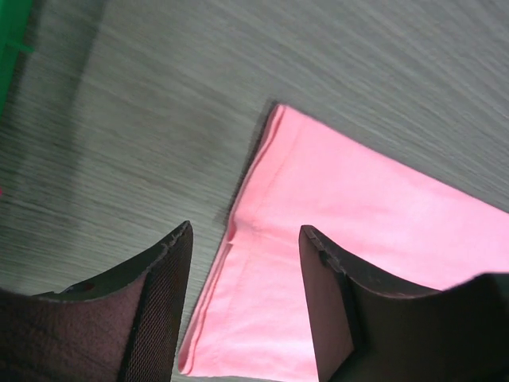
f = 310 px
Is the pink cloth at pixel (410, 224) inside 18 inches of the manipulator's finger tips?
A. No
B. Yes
B. Yes
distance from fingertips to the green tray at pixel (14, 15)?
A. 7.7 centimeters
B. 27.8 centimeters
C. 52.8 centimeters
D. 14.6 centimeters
D. 14.6 centimeters
